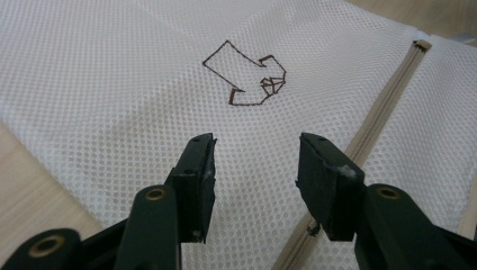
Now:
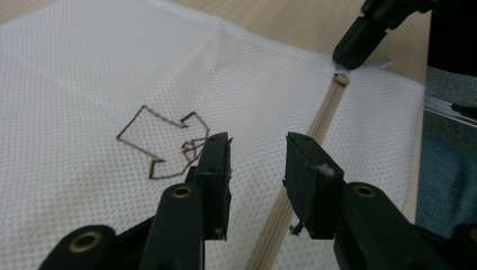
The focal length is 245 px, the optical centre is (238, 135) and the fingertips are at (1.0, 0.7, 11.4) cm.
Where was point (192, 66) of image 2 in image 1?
[272, 15]
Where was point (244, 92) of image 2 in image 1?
[320, 46]
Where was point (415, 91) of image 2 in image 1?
out of view
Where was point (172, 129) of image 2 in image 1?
[251, 66]
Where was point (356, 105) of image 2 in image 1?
[435, 70]
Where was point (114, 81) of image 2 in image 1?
[199, 16]
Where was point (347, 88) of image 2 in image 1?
[428, 52]
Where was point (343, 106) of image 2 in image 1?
[423, 68]
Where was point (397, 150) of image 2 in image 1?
[474, 123]
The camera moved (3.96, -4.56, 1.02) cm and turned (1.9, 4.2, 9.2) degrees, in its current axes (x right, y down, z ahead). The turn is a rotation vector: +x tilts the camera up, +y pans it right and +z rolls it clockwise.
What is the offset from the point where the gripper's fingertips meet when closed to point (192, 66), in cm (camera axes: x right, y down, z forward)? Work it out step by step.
Same point in image 1: (272, 15)
Lens distortion: small
Without the rotation = (272, 15) rotated by (-1.9, -4.2, -9.2) degrees = (235, 23)
Parallax in x = 235 - 192 = 43 px
Pixels from centre = 235 - 238 = -3 px
Depth = (focal length * move right - pixels from centre * move ahead) / parallax = (245 * 3.96 - (-3) * 1.02) / 43 = (970.2 - (-3.06)) / 43 = 973.26 / 43 = 22.6 cm
Right of the camera = (x - centre x) * depth / focal length = (192 - 238) * 22.6 / 245 = -4.2 cm
Down from the camera = (y - centre y) * depth / focal length = (66 - 135) * 22.6 / 245 = -6.4 cm
From the fingertips = (right, down, depth) - fingertips = (-4.2, -6.4, 22.6) - (1.0, 0.7, 11.4) = (-5.2, -7.1, 11.2) cm
Would closing now pinch that exact spot? no
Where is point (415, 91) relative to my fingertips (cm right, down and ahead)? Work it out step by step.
Same point in image 1: out of view, so can't triangulate
Estimated depth ≈ 21.2 cm
Right of the camera ≈ 15.5 cm
Down from the camera ≈ -3.8 cm
From the fingertips = (right, down, depth) - fingertips = (15.5, -3.8, 21.2) - (1.0, 0.7, 11.4) = (14.5, -4.5, 9.8) cm
Would closing now pinch that exact spot? no
